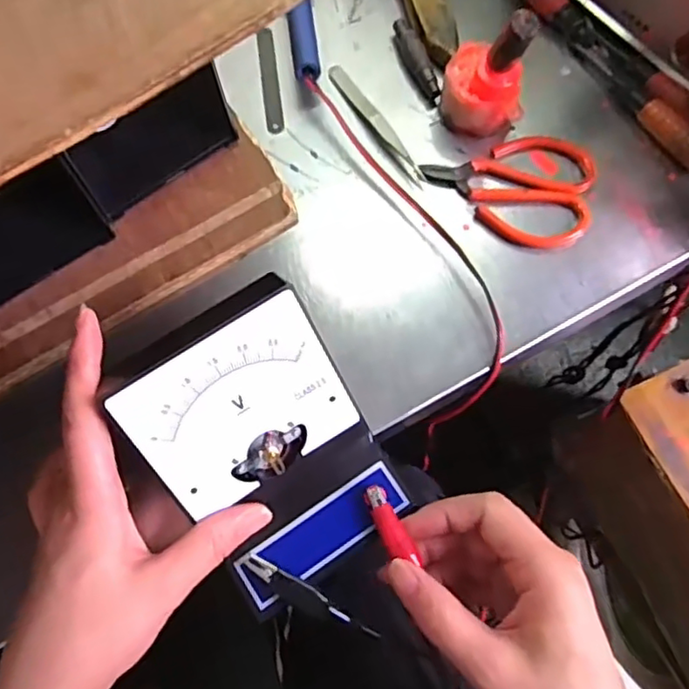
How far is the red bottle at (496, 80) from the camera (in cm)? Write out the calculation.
Edge pixels: (515, 10), (489, 136)
Actual span parallel to the image plane ≈ 7.8 cm
Apparent span = √((515 − 489)² + (136 − 10)²) = 129 px
Focal length ≈ 610 px
Depth = focal length × actual span ÷ apparent span = 610 × 7.8 ÷ 129 = 36.9 cm
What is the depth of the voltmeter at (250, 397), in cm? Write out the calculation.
Edge pixels: (179, 327), (326, 571)
Actual span parallel to the image plane ≈ 13.0 cm
Apparent span = √((326 − 179)² + (571 − 327)²) = 285 px
Depth = focal length × actual span ÷ apparent span = 610 × 13.0 ÷ 285 = 27.8 cm
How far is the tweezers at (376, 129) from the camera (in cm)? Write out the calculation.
Edge pixels: (330, 67), (424, 180)
Actual span parallel to the image plane ≈ 9.8 cm
Apparent span = √((424 − 330)² + (180 − 67)²) = 147 px
Depth = focal length × actual span ÷ apparent span = 610 × 9.8 ÷ 147 = 40.7 cm
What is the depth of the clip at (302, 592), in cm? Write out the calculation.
Edge pixels: (241, 564), (379, 638)
Actual span parallel to the image plane ≈ 7.2 cm
Apparent span = √((379 − 241)² + (638 − 564)²) = 157 px
Depth = focal length × actual span ÷ apparent span = 610 × 7.2 ÷ 157 = 28.0 cm
